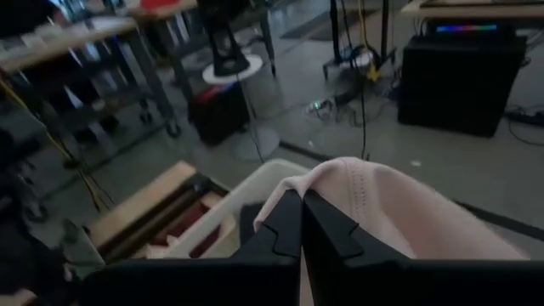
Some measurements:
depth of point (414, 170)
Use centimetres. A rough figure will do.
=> 178 centimetres
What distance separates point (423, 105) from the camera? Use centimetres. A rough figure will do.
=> 195 centimetres
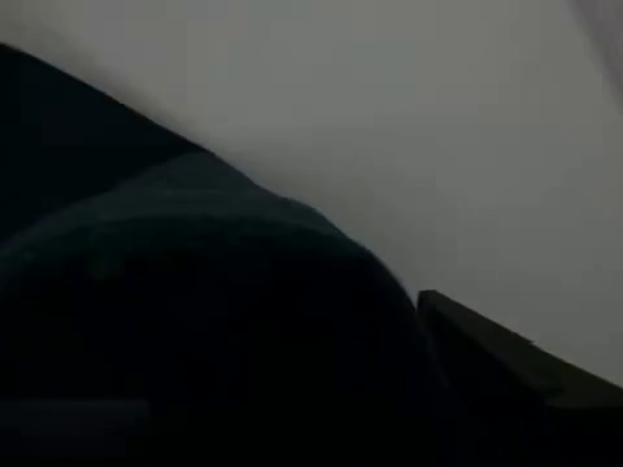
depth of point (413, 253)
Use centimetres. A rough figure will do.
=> 20 centimetres
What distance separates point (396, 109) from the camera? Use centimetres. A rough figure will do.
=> 19 centimetres
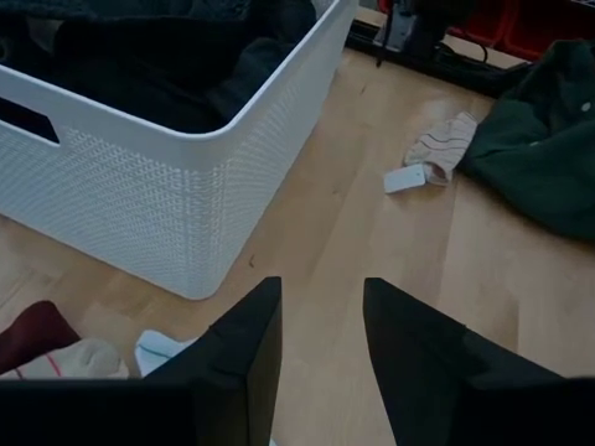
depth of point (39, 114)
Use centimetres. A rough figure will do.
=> 24 centimetres
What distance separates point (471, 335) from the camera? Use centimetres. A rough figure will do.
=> 7 centimetres
